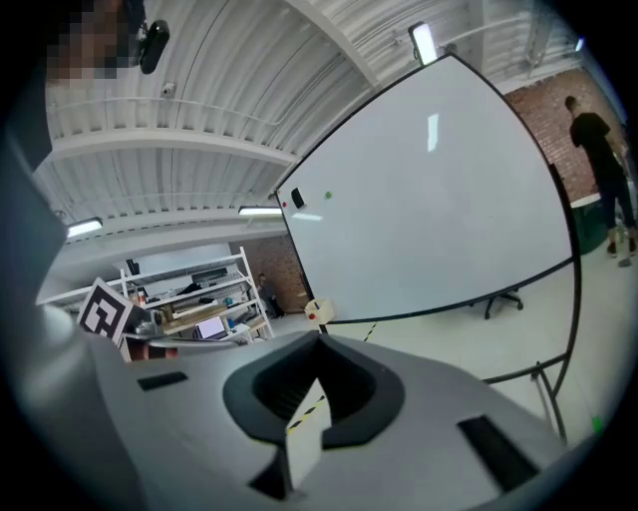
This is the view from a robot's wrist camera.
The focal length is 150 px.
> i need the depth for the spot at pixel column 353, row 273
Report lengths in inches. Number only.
27
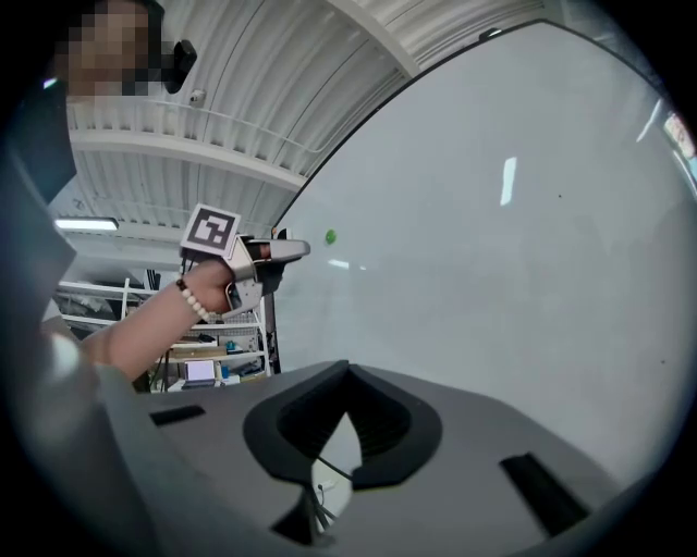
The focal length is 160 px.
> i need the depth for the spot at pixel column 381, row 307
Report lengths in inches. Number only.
11
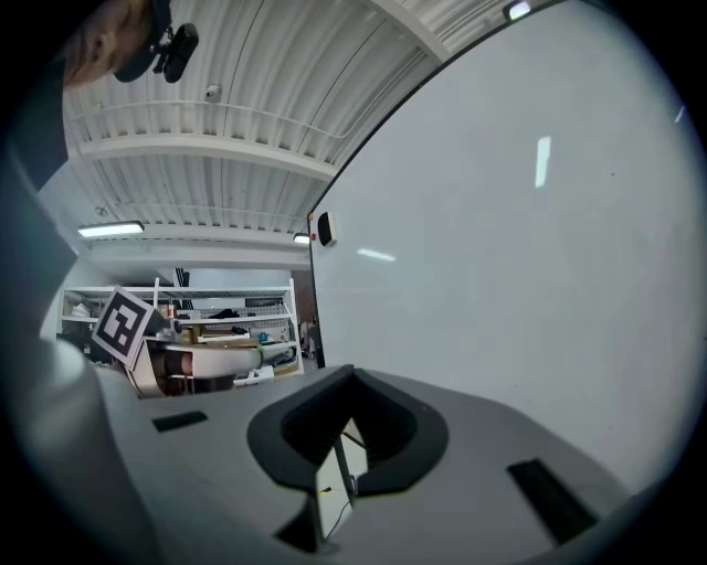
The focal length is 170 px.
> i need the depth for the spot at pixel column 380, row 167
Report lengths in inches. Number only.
14
